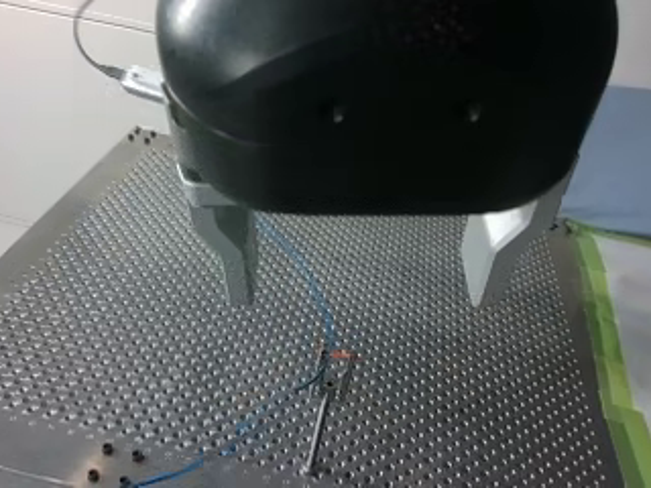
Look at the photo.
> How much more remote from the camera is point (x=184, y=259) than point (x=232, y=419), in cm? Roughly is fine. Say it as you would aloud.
twenty-one centimetres
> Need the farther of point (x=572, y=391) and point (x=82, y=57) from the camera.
point (x=82, y=57)
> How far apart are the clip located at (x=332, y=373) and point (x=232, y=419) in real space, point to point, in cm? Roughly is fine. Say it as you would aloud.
thirteen centimetres
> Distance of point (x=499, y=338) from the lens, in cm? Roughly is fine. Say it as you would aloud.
eighty-three centimetres
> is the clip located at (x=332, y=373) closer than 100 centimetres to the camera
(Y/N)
Y
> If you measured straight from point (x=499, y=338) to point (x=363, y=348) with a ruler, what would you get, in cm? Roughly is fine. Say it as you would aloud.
nineteen centimetres
